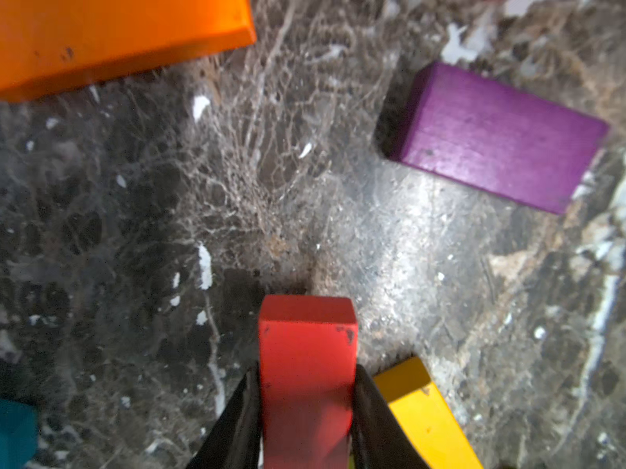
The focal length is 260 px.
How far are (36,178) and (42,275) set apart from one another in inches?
1.53

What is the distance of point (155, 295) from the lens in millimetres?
110

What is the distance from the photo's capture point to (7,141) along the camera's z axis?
91mm

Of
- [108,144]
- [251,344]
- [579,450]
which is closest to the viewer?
[108,144]

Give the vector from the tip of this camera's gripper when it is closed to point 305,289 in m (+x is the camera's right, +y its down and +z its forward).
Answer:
(0.001, -0.027, 0.015)

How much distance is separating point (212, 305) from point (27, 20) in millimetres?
103

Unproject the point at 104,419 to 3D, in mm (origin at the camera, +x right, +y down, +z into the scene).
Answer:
(-103, 85, 127)

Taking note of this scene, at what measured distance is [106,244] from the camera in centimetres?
10.3

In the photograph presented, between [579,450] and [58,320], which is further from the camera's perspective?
[579,450]

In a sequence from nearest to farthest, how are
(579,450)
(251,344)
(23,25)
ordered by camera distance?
(23,25)
(251,344)
(579,450)

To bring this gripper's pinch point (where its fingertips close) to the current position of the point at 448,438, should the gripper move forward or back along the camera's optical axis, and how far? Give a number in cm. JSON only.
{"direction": "forward", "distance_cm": 2.0}

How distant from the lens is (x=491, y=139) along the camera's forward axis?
3.28 inches

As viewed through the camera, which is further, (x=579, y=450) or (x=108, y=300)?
(x=579, y=450)

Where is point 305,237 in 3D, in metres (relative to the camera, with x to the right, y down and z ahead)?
(-0.003, 0.001, 0.105)

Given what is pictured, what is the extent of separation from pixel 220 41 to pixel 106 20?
1.23 inches

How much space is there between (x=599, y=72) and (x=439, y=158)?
6.5cm

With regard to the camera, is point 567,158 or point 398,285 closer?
point 567,158

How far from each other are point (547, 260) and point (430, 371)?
66 mm

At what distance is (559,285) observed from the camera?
0.376 feet

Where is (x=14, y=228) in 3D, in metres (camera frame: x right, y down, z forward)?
(-0.120, -0.002, 0.100)

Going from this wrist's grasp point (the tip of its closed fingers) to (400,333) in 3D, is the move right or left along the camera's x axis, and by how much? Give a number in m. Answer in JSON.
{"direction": "right", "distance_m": 0.042}

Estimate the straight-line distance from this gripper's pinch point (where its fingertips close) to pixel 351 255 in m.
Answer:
0.046

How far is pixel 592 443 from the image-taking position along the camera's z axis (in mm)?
139

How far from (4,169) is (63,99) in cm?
3.6

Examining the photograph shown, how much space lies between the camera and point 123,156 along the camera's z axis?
0.094 metres

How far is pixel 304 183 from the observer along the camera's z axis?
3.91 inches

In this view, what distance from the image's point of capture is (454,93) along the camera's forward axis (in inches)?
3.11
